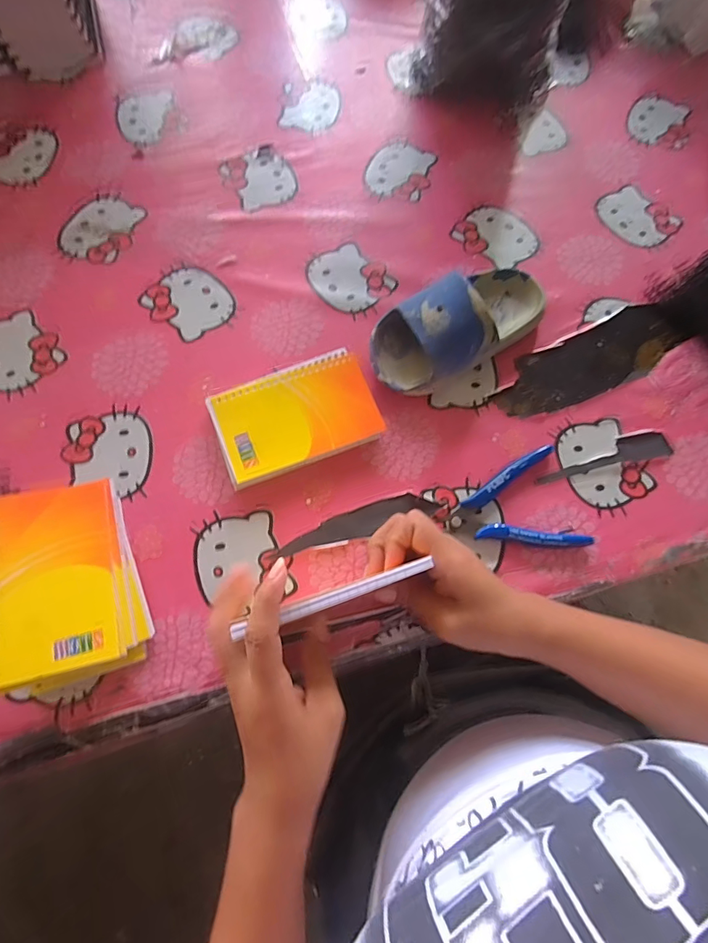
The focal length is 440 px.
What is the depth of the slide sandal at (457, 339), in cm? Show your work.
Edge pixels: (374, 373), (533, 278)
True size ≈ 16.4 cm
Size in pixels = √((533 - 374)² + (373 - 278)²) = 185 px
Depth = focal length × true size / size in pixels = 440 × 16.4 / 185 = 39.0 cm
